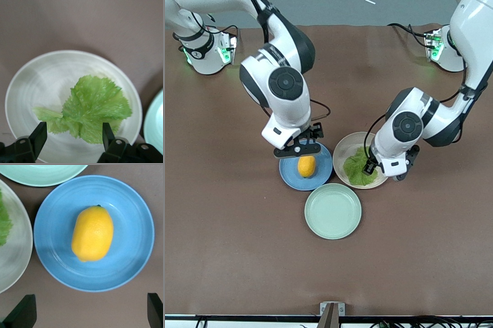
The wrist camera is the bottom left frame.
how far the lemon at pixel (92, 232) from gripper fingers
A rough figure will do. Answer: around 124 mm
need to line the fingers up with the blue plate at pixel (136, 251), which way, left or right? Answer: right
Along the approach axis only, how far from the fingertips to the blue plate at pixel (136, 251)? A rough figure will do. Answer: around 171 mm
